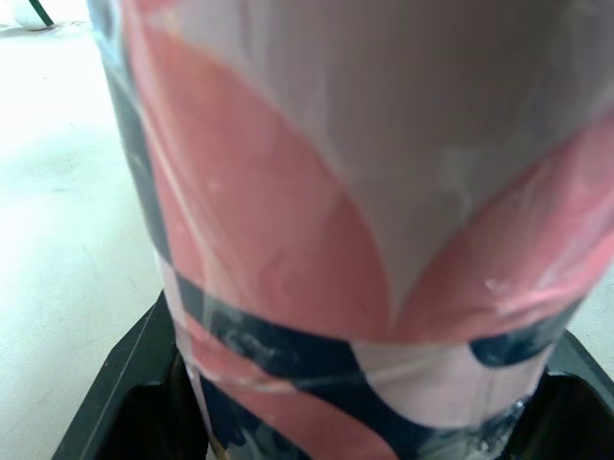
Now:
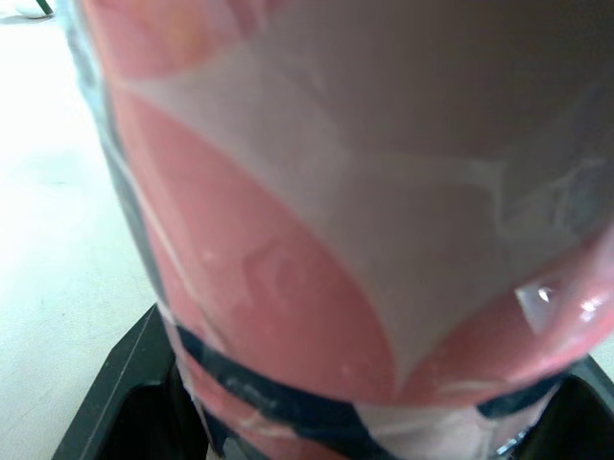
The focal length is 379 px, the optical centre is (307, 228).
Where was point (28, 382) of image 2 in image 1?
[26, 386]
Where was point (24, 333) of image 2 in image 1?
[23, 337]
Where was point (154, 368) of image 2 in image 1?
on the gripper
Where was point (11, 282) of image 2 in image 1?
[11, 288]
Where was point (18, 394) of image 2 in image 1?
[17, 397]
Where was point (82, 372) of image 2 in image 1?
[79, 375]
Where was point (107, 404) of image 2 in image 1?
on the gripper
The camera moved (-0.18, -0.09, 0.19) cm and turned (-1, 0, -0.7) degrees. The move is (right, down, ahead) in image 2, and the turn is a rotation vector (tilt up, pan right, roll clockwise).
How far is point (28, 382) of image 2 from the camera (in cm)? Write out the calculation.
Match in image 1: (26, 386)
Lens distortion: small
With the camera's turn undone = (26, 386) rotated by (1, 0, 0.7) degrees = (26, 375)
Shift in y = 375 - 382 = -7 px, too small to triangulate
Estimated depth ≈ 8.4 cm
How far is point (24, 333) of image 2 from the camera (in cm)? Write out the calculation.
Match in image 1: (23, 337)
Lens distortion: small
With the camera's turn undone = (23, 337) rotated by (1, 0, 0.7) degrees = (23, 326)
Shift in y = 326 - 333 = -7 px, too small to triangulate
Estimated depth ≈ 9.4 cm
